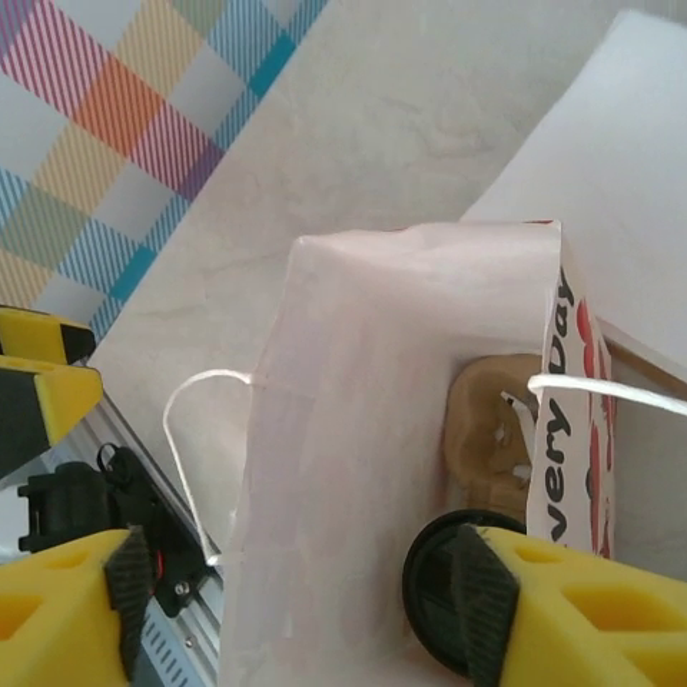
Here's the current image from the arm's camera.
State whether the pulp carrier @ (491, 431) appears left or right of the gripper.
right
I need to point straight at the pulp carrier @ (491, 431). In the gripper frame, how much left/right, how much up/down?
right 5.9 inches / down 7.0 inches
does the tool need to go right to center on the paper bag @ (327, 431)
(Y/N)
Y
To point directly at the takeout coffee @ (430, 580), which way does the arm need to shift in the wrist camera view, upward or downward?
down
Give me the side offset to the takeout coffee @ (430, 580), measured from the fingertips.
right 3.0 inches
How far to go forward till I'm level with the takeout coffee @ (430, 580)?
approximately 6.2 inches
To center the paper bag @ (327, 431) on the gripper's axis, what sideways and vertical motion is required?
right 0.7 inches / down 4.0 inches
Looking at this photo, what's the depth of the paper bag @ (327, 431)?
approximately 11.9 inches
